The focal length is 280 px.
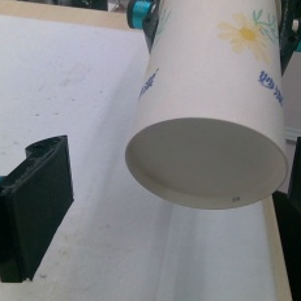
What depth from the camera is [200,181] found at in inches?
4.01

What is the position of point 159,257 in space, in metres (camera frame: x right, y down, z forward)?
(0.007, 0.075, 0.198)

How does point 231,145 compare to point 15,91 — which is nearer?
point 231,145

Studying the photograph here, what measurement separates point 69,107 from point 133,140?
9.20 inches

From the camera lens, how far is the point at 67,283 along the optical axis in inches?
7.21

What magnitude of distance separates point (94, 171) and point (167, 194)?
0.147 m

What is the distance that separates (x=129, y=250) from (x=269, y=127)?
0.496 ft

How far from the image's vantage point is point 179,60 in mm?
90

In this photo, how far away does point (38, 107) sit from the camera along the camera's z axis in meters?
0.302

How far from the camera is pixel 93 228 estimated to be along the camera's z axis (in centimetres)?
21.0

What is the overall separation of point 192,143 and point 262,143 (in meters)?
0.020

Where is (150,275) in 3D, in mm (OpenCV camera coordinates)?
(0, 84, 189)

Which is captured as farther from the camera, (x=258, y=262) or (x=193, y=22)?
(x=258, y=262)

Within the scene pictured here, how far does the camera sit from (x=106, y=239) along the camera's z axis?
0.205 m

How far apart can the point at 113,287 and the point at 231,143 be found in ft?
0.469

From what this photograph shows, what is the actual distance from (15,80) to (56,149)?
0.285 m

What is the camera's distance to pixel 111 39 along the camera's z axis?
424mm

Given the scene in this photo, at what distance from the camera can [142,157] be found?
96 millimetres

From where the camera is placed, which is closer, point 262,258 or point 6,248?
point 6,248

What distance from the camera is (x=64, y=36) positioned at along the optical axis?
420 mm

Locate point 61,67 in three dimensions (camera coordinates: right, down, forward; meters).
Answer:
(-0.113, -0.106, 0.361)

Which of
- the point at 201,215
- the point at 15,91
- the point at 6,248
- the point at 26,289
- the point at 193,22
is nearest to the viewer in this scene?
the point at 6,248

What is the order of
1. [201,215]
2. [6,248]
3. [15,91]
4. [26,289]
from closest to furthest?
[6,248], [26,289], [201,215], [15,91]
